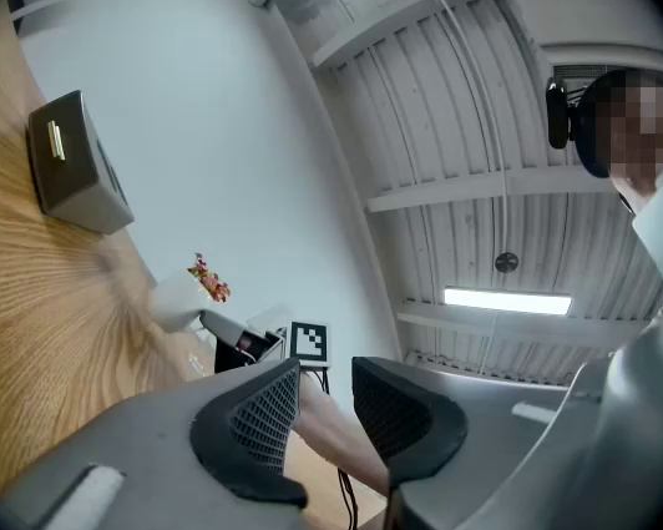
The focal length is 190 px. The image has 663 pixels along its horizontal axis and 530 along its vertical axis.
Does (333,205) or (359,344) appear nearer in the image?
(333,205)

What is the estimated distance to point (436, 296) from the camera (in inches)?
95.20

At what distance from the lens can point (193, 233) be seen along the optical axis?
1.006 meters

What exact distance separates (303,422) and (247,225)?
1292 mm

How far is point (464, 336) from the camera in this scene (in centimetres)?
238.2

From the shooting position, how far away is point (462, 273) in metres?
2.024

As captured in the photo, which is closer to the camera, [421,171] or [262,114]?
[262,114]

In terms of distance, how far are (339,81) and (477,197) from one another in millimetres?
1870

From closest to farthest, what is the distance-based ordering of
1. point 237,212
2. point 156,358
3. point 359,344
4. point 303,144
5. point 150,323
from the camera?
point 156,358
point 150,323
point 237,212
point 303,144
point 359,344

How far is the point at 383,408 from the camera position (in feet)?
0.256

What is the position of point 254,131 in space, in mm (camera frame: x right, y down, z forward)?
(-588, -1040, 1204)

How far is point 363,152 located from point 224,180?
154.2 centimetres

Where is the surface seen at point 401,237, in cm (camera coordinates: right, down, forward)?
(88.5, -34.0, 228.2)

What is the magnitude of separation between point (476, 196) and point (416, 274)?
1334 millimetres

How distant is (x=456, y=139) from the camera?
1346 mm

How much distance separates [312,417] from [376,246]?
2068 mm

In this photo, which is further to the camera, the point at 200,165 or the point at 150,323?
the point at 200,165

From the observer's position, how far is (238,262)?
4.015 feet

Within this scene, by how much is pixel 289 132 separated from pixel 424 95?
50.96 inches

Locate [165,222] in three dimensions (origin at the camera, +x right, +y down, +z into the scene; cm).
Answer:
(-99.2, -24.7, 87.7)

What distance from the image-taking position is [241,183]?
46.79 inches

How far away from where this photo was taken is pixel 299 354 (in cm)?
22.8

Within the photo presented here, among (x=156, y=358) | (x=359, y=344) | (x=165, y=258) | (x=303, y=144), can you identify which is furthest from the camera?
(x=359, y=344)
